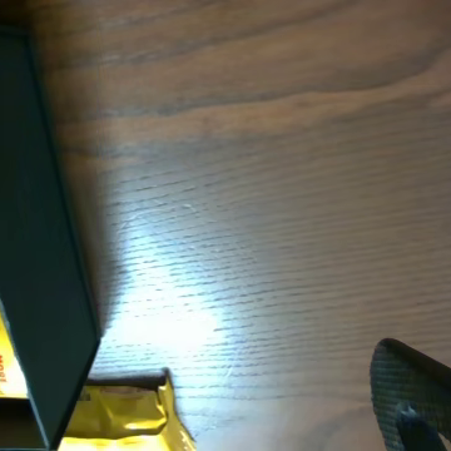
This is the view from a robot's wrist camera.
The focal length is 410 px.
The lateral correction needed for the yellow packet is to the left.
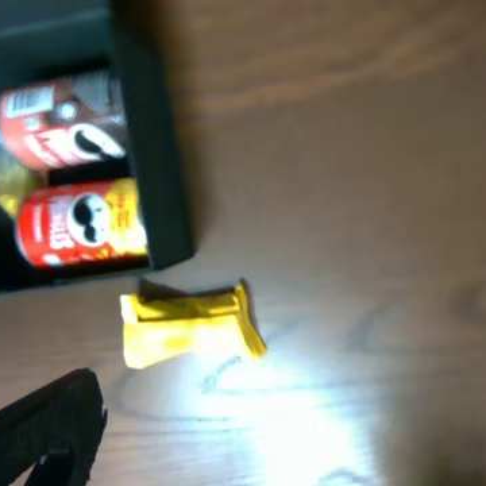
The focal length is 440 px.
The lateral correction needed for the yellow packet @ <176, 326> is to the left.
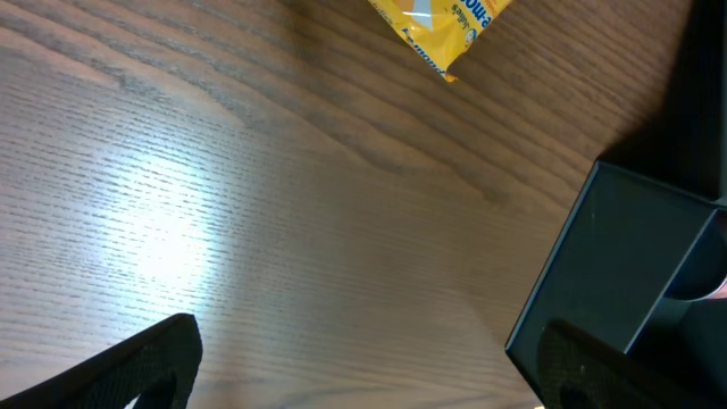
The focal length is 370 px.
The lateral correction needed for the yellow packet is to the right.
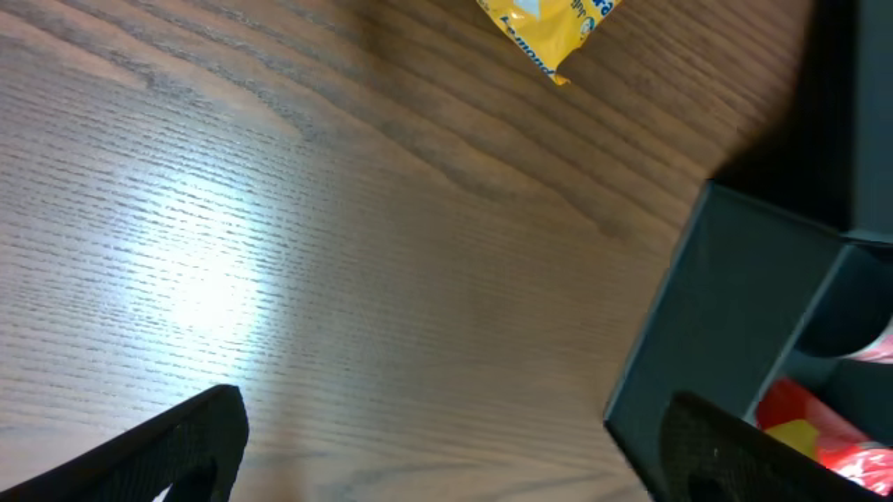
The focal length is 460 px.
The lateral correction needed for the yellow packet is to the right.
